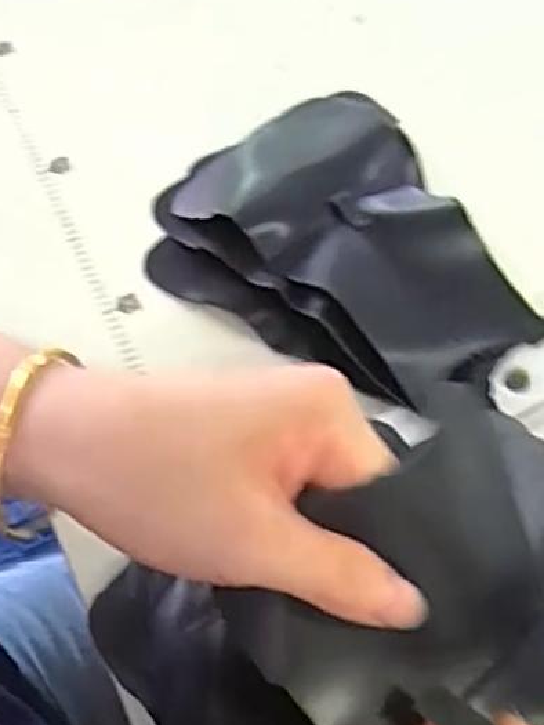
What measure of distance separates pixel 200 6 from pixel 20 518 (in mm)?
399

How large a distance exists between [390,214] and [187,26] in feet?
0.778

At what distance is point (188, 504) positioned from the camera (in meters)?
0.199

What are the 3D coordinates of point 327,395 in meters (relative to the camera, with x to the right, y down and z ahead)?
(0.015, 0.010, 0.226)

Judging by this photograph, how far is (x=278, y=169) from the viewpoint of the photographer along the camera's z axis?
0.431m

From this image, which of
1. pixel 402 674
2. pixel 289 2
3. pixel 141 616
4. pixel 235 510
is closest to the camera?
pixel 235 510

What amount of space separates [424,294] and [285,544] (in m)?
0.208

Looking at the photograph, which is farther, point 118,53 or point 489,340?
point 118,53

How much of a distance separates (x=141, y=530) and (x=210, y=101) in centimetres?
44.9

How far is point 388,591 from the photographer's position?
0.221 metres

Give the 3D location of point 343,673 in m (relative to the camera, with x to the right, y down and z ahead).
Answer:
(0.021, 0.092, 0.227)

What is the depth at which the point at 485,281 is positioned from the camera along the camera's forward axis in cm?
39.0

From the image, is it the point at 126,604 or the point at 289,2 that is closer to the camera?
the point at 126,604

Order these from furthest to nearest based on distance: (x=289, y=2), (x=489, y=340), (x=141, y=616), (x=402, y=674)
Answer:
(x=289, y=2), (x=489, y=340), (x=141, y=616), (x=402, y=674)

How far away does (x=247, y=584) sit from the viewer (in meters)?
0.206

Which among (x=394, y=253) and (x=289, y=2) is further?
(x=289, y=2)

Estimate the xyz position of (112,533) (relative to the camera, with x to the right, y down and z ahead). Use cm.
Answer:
(-4.1, 4.5, 20.3)

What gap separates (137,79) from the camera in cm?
57.8

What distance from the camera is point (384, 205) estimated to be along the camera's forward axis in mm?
410

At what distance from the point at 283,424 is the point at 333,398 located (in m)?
0.018

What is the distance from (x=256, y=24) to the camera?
0.558 m

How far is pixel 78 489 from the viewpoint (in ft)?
0.664
